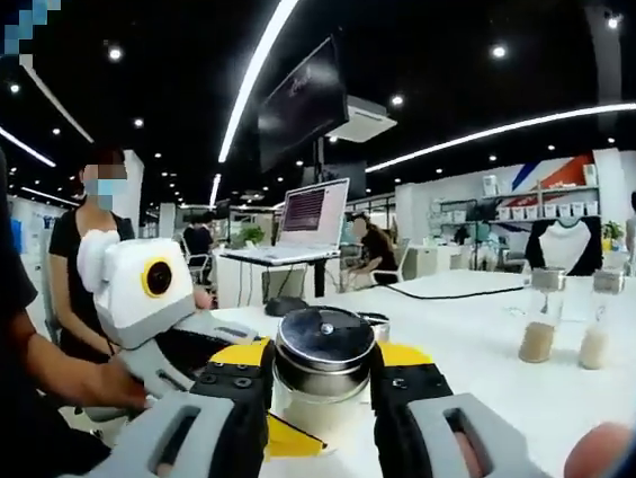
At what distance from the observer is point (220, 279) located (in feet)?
6.222

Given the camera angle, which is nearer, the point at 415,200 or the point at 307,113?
the point at 307,113

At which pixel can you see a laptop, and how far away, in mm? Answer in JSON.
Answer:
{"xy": [312, 214], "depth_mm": 846}

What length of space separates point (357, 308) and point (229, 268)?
1629 mm

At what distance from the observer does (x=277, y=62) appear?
7.189 ft

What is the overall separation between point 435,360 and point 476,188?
5483mm

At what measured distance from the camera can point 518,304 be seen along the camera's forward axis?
398mm

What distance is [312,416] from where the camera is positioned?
0.294 ft

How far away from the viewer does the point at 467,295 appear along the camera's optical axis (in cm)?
53.7

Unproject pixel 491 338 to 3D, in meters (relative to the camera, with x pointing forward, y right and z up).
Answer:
(0.279, 0.274, -0.160)

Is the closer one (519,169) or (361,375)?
(361,375)

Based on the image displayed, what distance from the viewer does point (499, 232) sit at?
383.6 centimetres

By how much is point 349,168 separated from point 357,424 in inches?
79.68

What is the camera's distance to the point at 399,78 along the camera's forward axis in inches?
94.75

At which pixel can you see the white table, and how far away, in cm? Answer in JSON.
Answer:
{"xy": [493, 360], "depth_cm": 21.9}

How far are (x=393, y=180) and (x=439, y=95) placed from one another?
292.0 cm

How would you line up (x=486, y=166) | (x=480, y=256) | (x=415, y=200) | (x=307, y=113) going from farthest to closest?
(x=415, y=200) > (x=486, y=166) > (x=480, y=256) > (x=307, y=113)

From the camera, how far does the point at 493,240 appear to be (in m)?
3.343

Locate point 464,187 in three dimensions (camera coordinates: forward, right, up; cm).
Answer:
(459.4, 332.8, 116.4)
